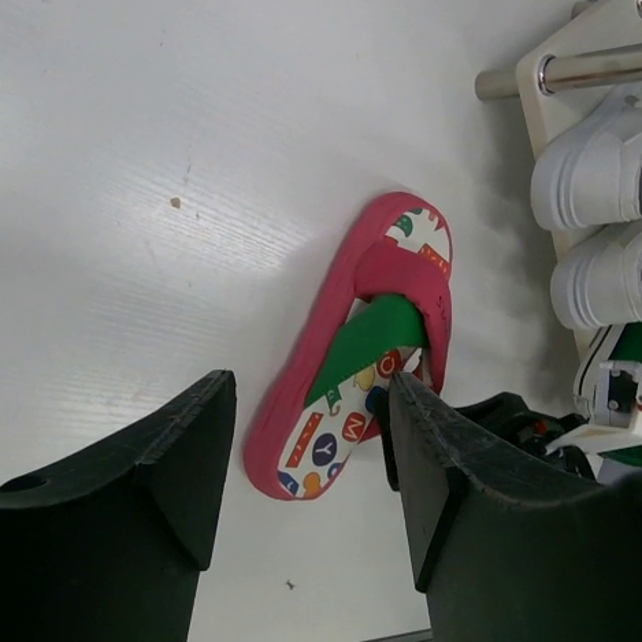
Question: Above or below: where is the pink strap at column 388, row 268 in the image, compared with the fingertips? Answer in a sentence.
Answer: In the image, the pink strap at column 388, row 268 is above the fingertips.

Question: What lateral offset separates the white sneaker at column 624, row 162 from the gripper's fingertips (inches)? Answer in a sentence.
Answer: Laterally, the white sneaker at column 624, row 162 lies away from the gripper tips by 8.7 in to the right.

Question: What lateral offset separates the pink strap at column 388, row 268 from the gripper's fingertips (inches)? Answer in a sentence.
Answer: Laterally, the pink strap at column 388, row 268 lies away from the gripper tips by 1.8 in to the right.

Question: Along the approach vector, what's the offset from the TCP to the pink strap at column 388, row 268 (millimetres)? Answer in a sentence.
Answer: The approach-axis offset between the TCP and the pink strap at column 388, row 268 is 184 mm.

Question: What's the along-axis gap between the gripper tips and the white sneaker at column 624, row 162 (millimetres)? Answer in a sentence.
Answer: The forward distance from the fingertips along the approach axis to the white sneaker at column 624, row 162 is 253 mm.

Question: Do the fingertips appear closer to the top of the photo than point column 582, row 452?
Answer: Yes.

